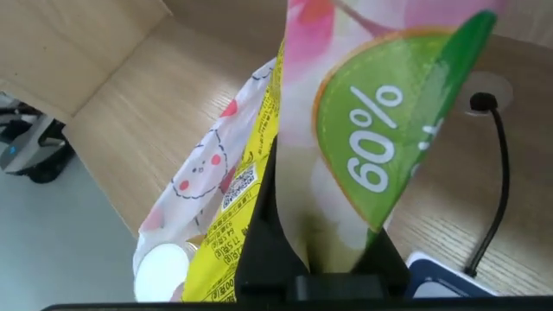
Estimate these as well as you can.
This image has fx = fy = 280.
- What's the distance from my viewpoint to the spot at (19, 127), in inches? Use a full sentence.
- The spot at (19, 127) lies at roughly 61.7 in from the camera.
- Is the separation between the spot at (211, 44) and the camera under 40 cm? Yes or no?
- No.
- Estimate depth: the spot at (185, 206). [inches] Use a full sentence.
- The spot at (185, 206) is at a depth of 11.4 in.
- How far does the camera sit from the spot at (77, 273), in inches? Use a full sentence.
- The z-distance from the camera to the spot at (77, 273) is 50.3 in.
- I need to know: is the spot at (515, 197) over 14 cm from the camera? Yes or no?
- Yes.
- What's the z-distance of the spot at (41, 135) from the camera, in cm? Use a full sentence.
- Looking through the camera, the spot at (41, 135) is about 152.6 cm away.
